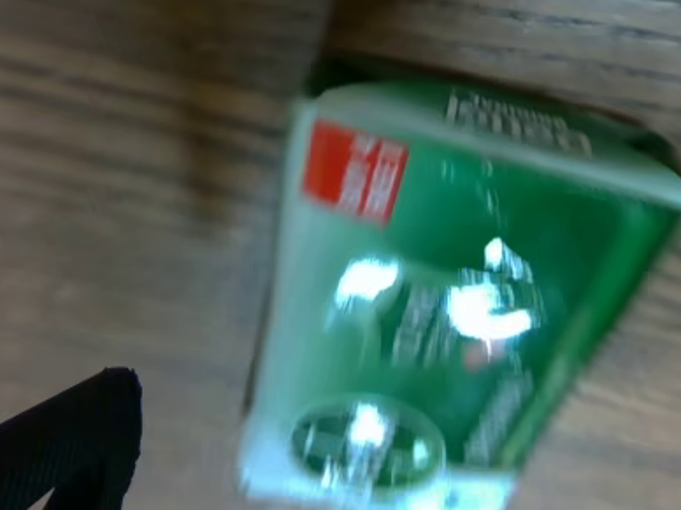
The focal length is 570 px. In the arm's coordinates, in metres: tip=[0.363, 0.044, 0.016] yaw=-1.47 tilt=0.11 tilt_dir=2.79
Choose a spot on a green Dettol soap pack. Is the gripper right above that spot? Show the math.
Green Dettol soap pack: pixel (490, 204)
Spot straight below the gripper: (420, 397)
Offset right in the image ≈ 0.008 m
Offset up in the image ≈ 0.040 m
Image right, in the arm's axes = (cos(yaw), sin(yaw)) = (cos(-1.47), sin(-1.47)) = (0.101, -0.995)
Image up, in the arm's axes = (-sin(yaw), cos(yaw)) = (0.995, 0.101)
Move = offset right × image right + offset up × image up = 0.008 × (0.101, -0.995) + 0.040 × (0.995, 0.101) = (0.041, -0.004) m
Goal = tip + move = (0.363, 0.044) + (0.041, -0.004) = (0.404, 0.040) m
Length of the move = √(0.041² + (-0.004)²) = 0.041 m
Lined up (within 0.02 m)? 0.041 ≥ 0.02, so no
